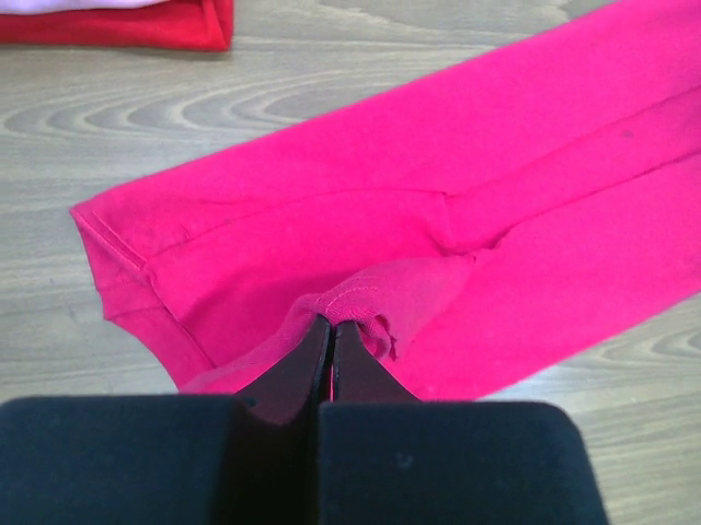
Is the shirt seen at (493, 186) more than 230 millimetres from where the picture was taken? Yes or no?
yes
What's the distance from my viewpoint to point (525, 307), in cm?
33.2 centimetres
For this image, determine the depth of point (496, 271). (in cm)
32.7 centimetres
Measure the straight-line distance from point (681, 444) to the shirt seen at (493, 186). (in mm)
275 millimetres
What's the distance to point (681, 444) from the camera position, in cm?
35.9 centimetres
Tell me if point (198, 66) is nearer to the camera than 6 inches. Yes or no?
no
